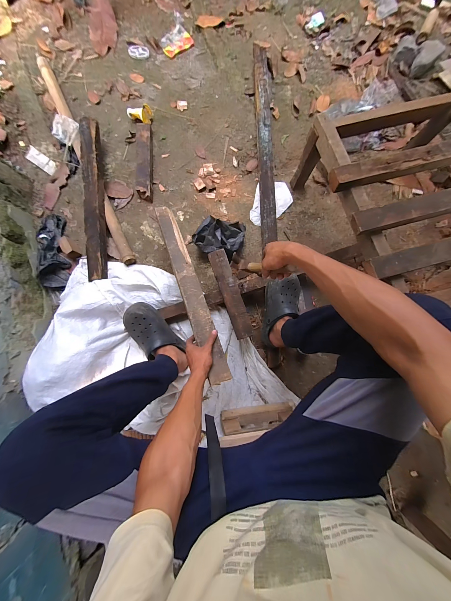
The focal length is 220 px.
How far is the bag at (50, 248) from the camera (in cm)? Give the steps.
Edges: (53, 214), (55, 290)
Actual span ≈ 29.9 cm
Span in the image = √((55 − 53)² + (290 − 214)²) = 76 px
Depth = focal length × actual span ÷ span in the image = 220 × 29.9 ÷ 76 = 86.6 cm
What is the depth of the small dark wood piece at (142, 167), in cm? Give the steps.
Edges: (143, 124), (144, 200)
Actual span ≈ 32.5 cm
Span in the image = √((144 − 143)² + (200 − 124)²) = 76 px
Depth = focal length × actual span ÷ span in the image = 220 × 32.5 ÷ 76 = 94.1 cm
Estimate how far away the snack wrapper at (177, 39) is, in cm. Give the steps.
Edges: (164, 54), (188, 32)
Actual span ≈ 15.7 cm
Span in the image = √((188 − 164)² + (54 − 32)²) = 33 px
Depth = focal length × actual span ÷ span in the image = 220 × 15.7 ÷ 33 = 104.7 cm
